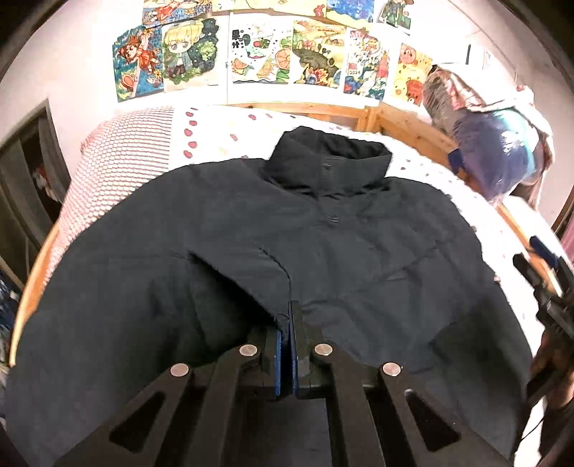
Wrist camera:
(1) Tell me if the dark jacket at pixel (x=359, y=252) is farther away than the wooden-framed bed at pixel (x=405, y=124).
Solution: No
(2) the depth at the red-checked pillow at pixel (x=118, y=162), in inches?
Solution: 9.6 inches
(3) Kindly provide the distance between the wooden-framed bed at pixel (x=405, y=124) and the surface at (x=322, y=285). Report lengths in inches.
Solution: 36.0 inches
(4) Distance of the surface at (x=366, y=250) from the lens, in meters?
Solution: 0.261 meters
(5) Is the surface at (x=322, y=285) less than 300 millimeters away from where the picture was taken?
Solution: Yes
